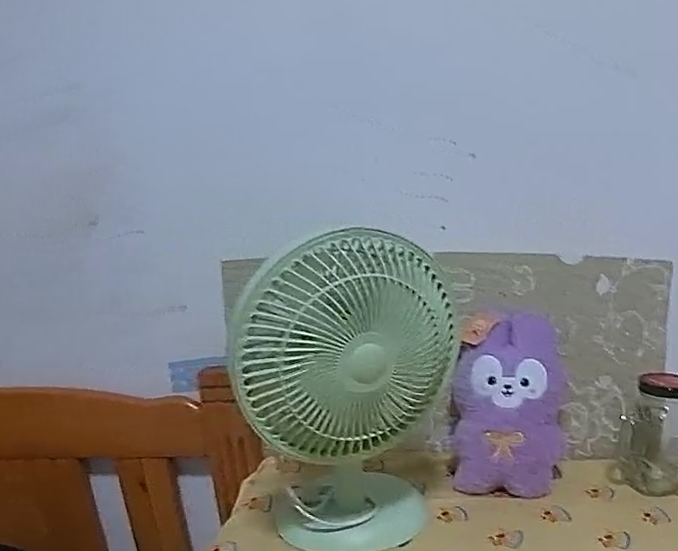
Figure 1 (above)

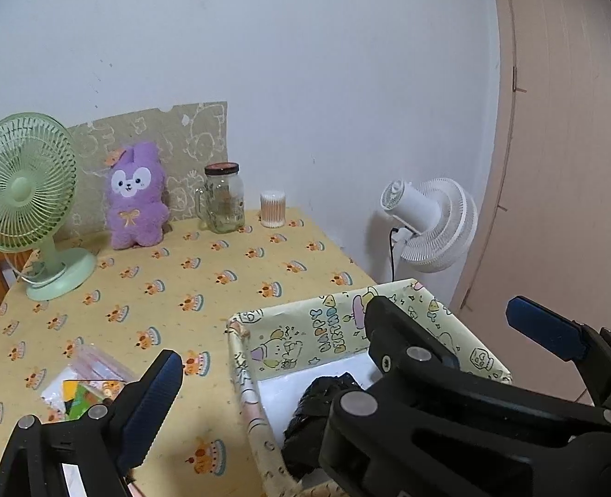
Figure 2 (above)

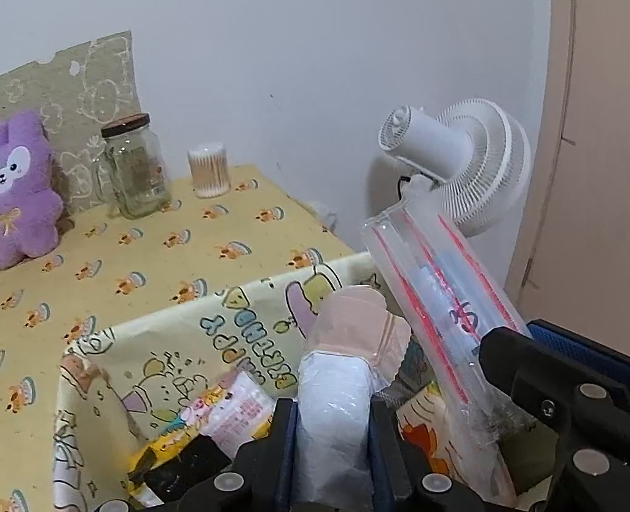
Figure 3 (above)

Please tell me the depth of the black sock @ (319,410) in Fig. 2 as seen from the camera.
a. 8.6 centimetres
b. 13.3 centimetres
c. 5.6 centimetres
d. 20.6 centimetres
d. 20.6 centimetres
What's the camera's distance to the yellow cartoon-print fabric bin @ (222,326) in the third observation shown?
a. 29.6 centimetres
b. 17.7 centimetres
b. 17.7 centimetres
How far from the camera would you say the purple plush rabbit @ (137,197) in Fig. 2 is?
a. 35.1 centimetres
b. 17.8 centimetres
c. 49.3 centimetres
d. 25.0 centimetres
c. 49.3 centimetres
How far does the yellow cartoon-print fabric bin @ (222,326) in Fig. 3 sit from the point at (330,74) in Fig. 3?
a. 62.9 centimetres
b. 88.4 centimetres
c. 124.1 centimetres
a. 62.9 centimetres
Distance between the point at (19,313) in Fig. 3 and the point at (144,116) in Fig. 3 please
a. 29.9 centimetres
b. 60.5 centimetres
a. 29.9 centimetres
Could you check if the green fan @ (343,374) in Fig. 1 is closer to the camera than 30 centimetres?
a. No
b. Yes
a. No
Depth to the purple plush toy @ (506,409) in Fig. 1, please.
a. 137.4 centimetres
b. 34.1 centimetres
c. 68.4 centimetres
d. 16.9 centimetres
c. 68.4 centimetres
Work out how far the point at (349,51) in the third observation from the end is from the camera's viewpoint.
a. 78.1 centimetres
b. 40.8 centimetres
a. 78.1 centimetres
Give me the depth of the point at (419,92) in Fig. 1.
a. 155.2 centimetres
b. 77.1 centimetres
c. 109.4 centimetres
b. 77.1 centimetres
